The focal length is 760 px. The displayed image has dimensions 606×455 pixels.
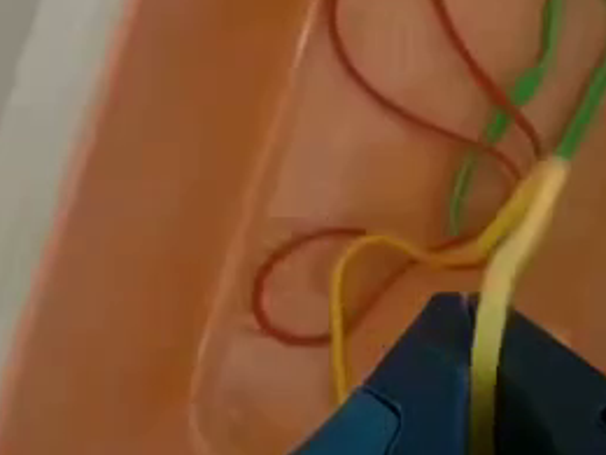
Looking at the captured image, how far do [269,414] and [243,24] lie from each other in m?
0.098

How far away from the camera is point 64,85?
20.1 cm

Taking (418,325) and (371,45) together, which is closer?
(418,325)

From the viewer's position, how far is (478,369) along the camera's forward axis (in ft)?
0.278

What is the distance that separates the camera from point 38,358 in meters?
0.134

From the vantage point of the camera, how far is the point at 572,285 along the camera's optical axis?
18.9 cm

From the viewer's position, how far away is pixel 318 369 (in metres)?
0.196

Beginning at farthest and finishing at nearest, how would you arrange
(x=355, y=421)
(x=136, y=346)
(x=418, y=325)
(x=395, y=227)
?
(x=395, y=227)
(x=136, y=346)
(x=418, y=325)
(x=355, y=421)

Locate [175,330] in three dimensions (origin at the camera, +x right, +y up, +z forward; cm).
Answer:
(-3.1, -2.5, 19.1)

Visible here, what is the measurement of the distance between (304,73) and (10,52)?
77 mm

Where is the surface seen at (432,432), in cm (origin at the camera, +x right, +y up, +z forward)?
(1.1, -1.8, 6.6)

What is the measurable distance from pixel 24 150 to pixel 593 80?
0.486 ft

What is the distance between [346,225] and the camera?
0.637 feet

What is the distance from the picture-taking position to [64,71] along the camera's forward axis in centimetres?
20.1

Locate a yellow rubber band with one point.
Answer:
(506, 246)

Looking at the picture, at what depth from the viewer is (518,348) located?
0.084 m

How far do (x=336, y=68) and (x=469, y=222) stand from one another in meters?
0.052

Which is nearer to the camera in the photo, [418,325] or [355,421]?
[355,421]
